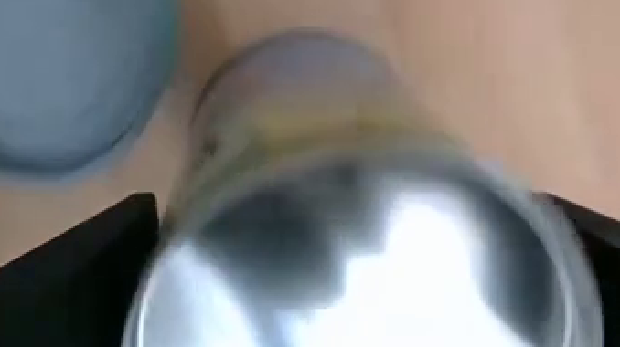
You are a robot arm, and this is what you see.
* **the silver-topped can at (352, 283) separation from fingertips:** 0.030m
